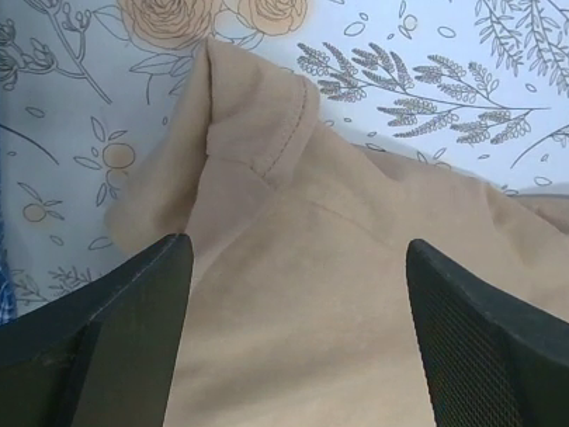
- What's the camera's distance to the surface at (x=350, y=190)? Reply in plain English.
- The surface at (x=350, y=190) lies at roughly 21.6 centimetres from the camera.
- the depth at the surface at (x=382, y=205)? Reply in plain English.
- The surface at (x=382, y=205) is at a depth of 22.0 centimetres.
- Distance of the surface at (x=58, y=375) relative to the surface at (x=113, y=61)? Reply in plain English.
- Measured point to point, the surface at (x=113, y=61) and the surface at (x=58, y=375) are 16.5 centimetres apart.
